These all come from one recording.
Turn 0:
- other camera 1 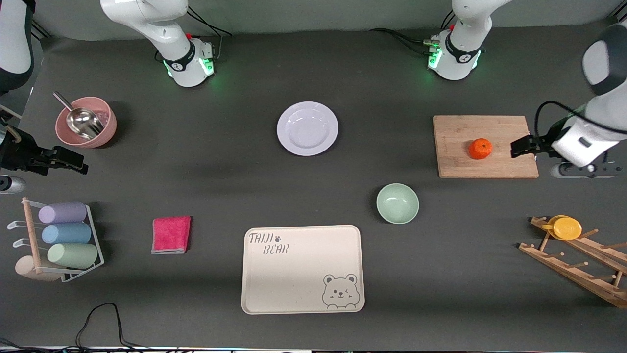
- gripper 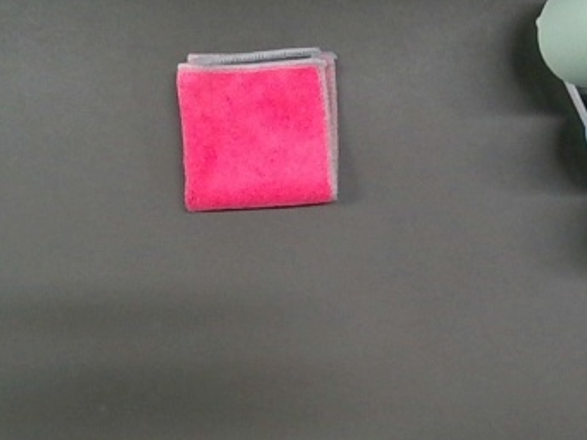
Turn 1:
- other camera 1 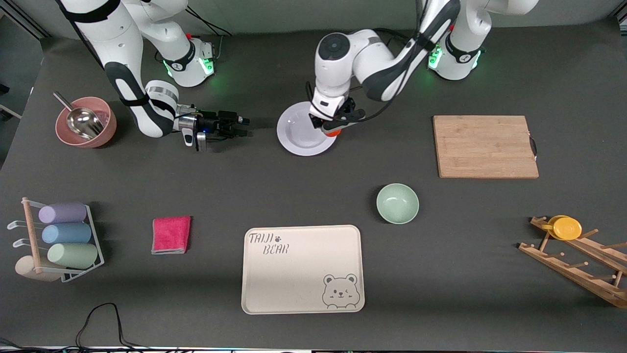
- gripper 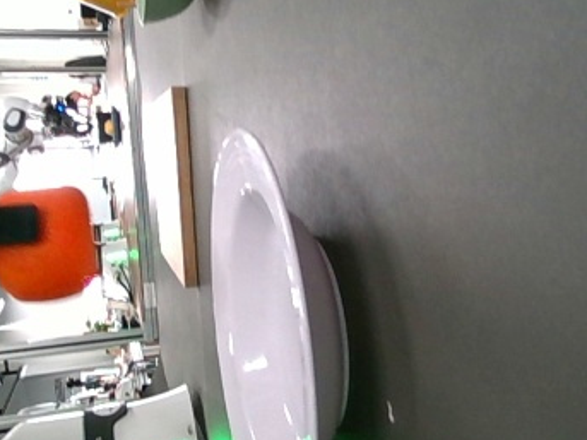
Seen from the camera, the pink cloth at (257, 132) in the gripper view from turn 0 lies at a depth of 20.4 inches.
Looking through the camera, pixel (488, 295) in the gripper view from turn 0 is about 21.4 inches away.
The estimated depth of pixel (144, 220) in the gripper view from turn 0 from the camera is 21.8 inches.
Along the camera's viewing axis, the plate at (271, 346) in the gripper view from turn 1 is 15.2 inches out.
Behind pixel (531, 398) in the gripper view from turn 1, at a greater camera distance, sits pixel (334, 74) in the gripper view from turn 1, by 5.0 inches.
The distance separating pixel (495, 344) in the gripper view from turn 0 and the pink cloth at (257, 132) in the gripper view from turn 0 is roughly 10.4 inches.
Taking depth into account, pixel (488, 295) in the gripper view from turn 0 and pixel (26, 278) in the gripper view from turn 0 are 15.3 inches apart.
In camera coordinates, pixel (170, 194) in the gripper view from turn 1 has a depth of 34.1 inches.
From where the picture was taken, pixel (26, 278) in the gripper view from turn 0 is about 22.3 inches away.
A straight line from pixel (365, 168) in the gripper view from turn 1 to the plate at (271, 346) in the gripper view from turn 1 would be 6.2 inches long.
